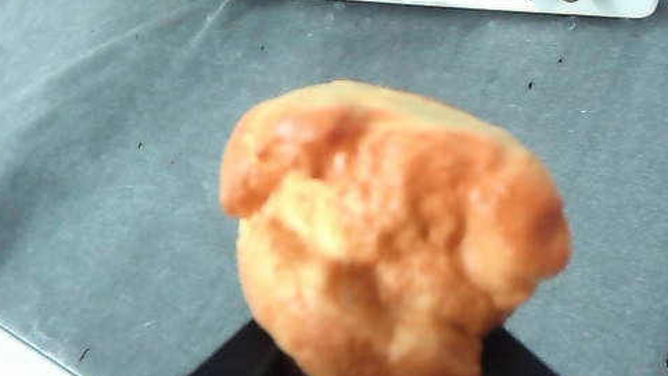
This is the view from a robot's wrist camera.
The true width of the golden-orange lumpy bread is 46 millimetres.
